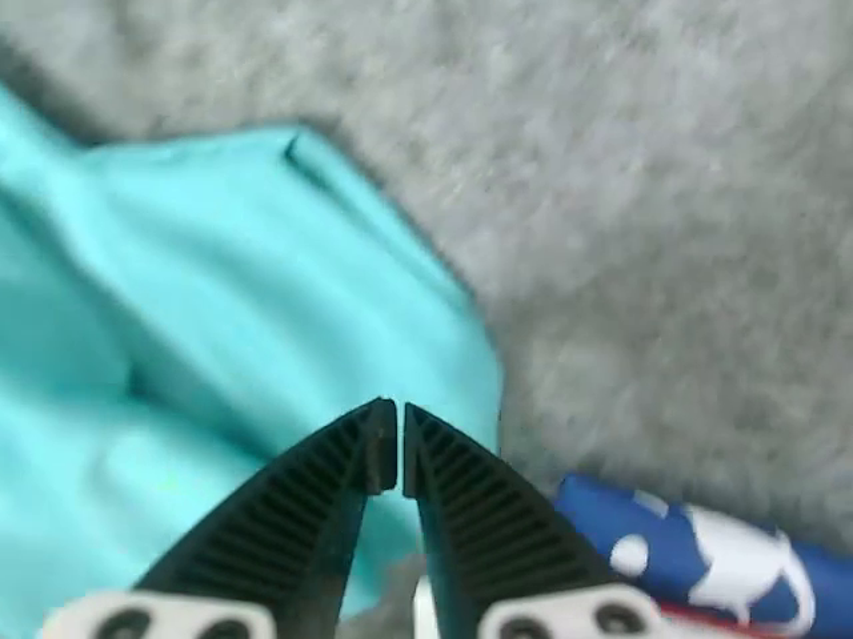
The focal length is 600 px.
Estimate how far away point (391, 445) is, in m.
0.124
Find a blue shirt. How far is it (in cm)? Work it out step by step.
Location: (693, 546)
Endpoints: (691, 608), (720, 514)
Apparent span = sqrt((720 - 691)**2 + (608 - 514)**2) = 98 px
Actual span ~ 2.6 cm
Distance from the camera = focal length * actual span / apparent span = 600 * 2.6 / 98 = 15.9 cm
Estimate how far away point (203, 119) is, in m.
0.132
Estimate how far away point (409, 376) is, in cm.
15.7
